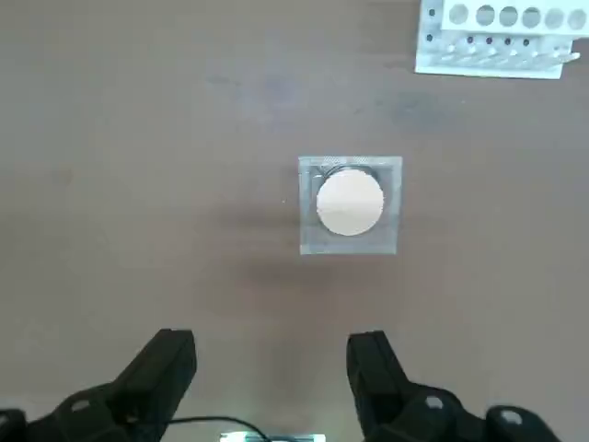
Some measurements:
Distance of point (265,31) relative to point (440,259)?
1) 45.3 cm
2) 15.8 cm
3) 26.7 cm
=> 1) 45.3 cm
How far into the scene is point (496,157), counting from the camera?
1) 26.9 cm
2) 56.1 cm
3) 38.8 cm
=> 2) 56.1 cm
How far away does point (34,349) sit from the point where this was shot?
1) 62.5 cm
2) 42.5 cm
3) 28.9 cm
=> 1) 62.5 cm
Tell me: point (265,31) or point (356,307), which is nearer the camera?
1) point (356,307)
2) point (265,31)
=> 2) point (265,31)
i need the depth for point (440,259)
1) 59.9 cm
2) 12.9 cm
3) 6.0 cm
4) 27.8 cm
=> 1) 59.9 cm
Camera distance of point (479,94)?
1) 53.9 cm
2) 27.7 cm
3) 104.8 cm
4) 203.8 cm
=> 1) 53.9 cm
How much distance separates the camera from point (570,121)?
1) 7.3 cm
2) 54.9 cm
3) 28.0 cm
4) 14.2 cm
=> 2) 54.9 cm
